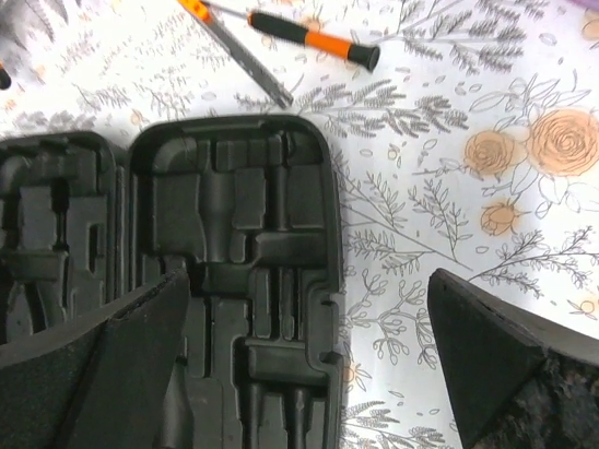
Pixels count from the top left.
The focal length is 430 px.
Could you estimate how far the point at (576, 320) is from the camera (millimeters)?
About 232 mm

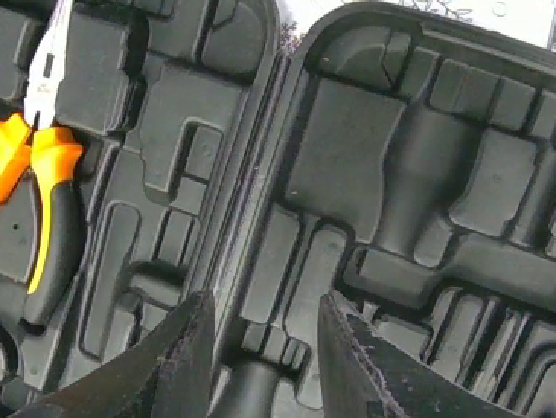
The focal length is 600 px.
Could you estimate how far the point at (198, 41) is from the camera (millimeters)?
About 262 mm

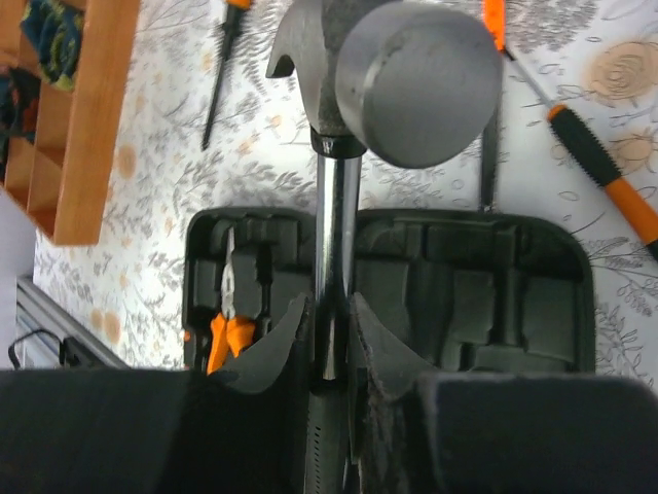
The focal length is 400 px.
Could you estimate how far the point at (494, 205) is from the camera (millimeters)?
About 226 mm

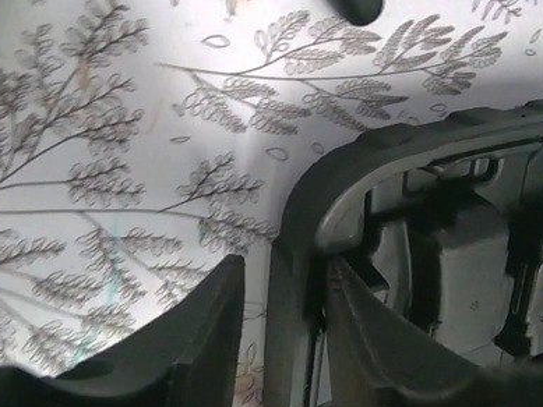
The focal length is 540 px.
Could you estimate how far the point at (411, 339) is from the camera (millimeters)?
About 87 mm

